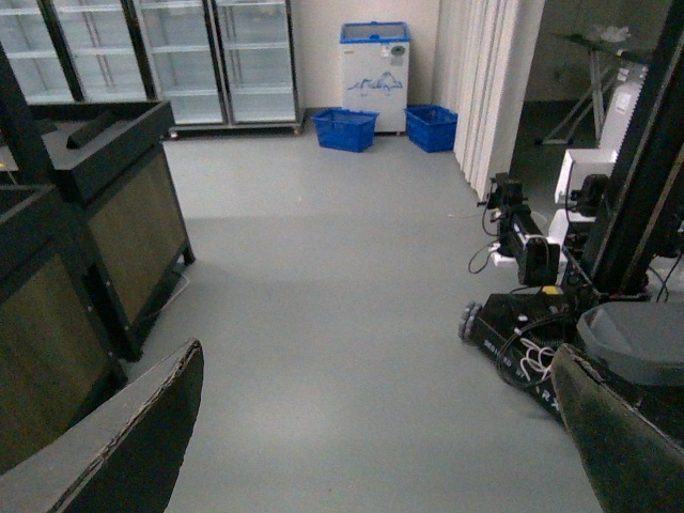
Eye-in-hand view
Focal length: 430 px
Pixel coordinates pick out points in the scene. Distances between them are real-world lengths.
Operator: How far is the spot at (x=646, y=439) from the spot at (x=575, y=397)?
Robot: I get 1.8 centimeters.
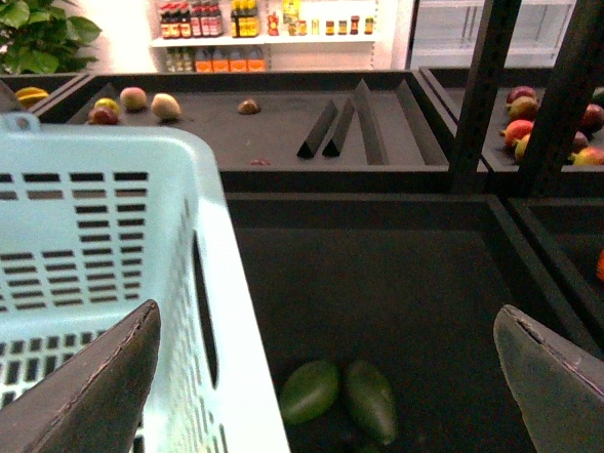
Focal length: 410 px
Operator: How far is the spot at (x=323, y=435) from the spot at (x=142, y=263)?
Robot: I get 29.5 centimeters.
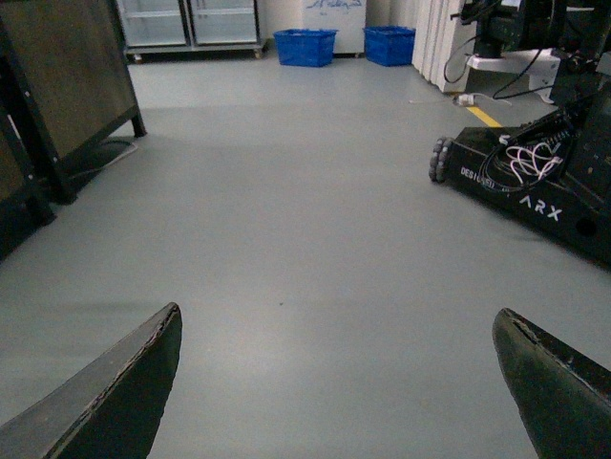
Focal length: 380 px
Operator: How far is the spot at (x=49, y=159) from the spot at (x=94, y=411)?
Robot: I get 138.8 centimeters.
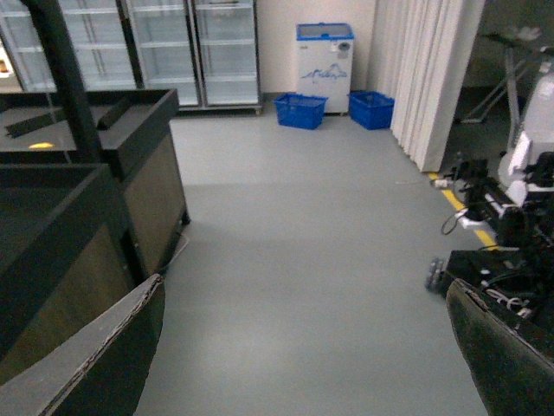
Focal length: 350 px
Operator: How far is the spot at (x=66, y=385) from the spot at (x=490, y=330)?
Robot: I get 9.0 centimeters.
